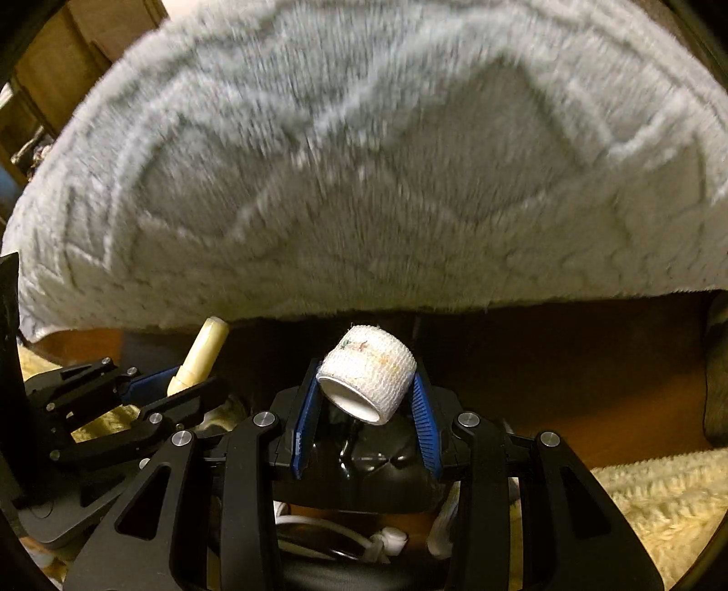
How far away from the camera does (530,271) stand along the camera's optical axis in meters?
0.118

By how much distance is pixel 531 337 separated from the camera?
404 mm

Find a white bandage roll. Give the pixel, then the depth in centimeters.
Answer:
(369,378), 9.2 centimeters

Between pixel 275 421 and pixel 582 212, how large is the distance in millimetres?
129

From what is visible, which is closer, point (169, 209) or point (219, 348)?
point (169, 209)

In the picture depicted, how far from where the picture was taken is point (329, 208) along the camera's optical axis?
9.0 centimetres

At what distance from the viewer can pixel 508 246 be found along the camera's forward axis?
0.102m

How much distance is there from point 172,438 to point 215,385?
2.60 inches

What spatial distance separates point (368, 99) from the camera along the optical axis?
0.060m

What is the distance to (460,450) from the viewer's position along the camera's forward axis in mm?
67

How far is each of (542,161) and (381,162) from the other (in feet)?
0.167

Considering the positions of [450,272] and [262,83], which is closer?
[262,83]

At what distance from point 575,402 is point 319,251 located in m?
0.492

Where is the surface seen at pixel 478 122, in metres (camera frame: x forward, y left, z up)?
(0.061, -0.031, 0.048)

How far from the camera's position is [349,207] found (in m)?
0.090

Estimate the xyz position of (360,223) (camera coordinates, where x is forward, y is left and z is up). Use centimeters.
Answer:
(9.6, 0.1, 2.7)

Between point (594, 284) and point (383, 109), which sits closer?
point (383, 109)

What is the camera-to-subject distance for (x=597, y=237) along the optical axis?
0.290ft
